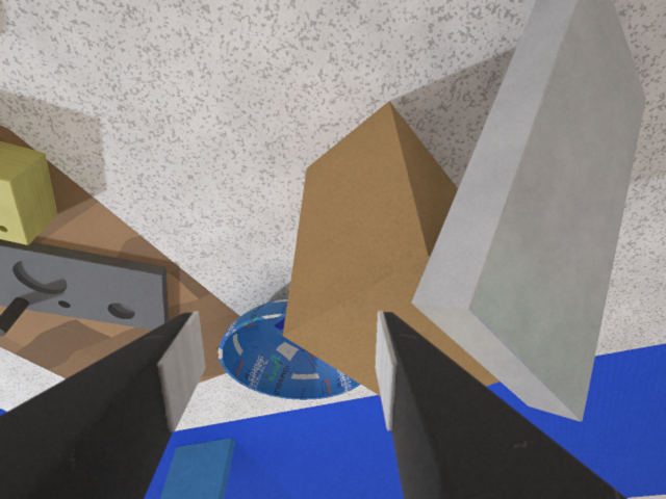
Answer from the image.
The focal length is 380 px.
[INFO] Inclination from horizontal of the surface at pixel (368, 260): 90°
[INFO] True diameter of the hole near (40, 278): 4 cm
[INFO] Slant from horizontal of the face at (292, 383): 63°
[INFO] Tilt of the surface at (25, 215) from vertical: 2°
